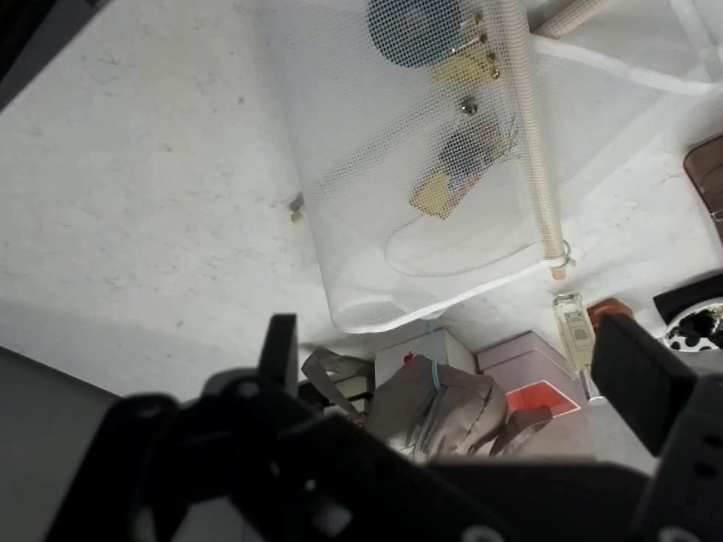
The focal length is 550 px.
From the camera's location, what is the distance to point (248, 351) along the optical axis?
66.6 cm

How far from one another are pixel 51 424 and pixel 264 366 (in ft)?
2.223

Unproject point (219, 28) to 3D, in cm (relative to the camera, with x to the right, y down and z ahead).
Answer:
(-9.2, -15.7, 35.4)

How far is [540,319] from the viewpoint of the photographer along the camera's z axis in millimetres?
628

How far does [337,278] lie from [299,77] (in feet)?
0.687

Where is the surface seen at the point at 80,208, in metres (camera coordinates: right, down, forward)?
(-0.244, -0.054, 0.471)

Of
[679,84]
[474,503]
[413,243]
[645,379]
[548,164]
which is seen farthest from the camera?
[413,243]

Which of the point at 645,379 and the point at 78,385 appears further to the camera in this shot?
the point at 78,385

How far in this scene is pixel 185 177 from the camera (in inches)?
17.68

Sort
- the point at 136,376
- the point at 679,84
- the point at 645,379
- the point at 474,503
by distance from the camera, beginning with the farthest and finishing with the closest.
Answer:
the point at 136,376, the point at 679,84, the point at 645,379, the point at 474,503

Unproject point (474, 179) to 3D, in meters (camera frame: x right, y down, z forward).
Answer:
(0.089, -0.072, 0.438)

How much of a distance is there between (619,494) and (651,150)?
423 millimetres

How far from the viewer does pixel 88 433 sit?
70.8 cm

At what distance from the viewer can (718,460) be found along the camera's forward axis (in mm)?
89

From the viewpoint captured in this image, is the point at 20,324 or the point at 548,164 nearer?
the point at 548,164

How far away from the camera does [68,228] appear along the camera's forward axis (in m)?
0.488

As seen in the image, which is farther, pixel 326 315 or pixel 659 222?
pixel 326 315

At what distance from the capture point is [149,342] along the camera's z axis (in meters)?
0.642

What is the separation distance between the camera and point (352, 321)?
0.521 metres

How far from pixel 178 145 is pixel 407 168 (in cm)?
17.9

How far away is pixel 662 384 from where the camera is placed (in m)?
0.129

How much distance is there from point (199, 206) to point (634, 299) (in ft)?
1.507

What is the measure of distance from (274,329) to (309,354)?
0.541 m
